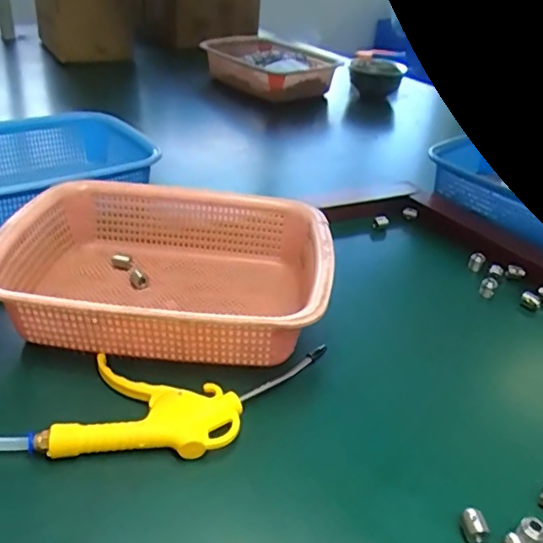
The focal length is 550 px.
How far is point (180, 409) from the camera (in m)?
0.42
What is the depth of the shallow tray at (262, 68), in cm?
112.5
